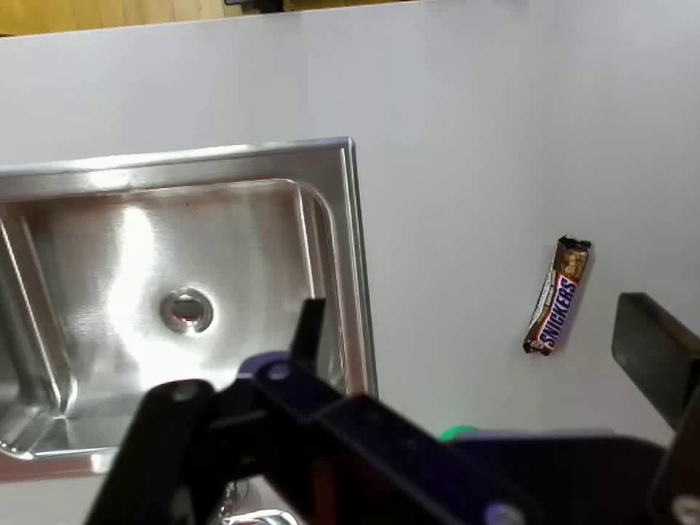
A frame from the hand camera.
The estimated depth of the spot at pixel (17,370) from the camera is 672 mm.
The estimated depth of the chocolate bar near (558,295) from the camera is 524 mm.
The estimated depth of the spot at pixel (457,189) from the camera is 516 mm.
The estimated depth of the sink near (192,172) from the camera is 519 mm.
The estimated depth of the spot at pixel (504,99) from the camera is 486 mm.
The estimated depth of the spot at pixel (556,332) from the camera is 536 mm.
